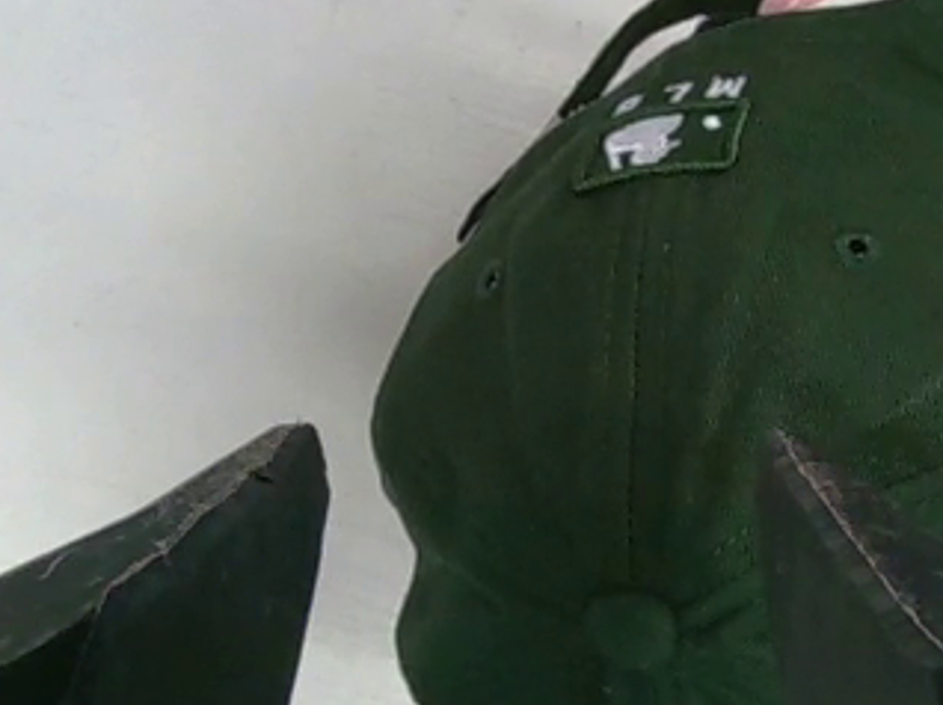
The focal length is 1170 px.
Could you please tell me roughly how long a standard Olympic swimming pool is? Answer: A standard Olympic swimming pool is 50 metres long.
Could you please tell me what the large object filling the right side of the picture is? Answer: A dark green baseball cap
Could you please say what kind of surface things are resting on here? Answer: A plain, whitish surface
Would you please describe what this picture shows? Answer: A dark green cap with a small white-embroidered patch lies on a pale surface, with two dark gripper fingers reaching in from the bottom corners.
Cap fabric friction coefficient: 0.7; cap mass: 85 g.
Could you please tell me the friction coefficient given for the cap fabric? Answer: 0.7
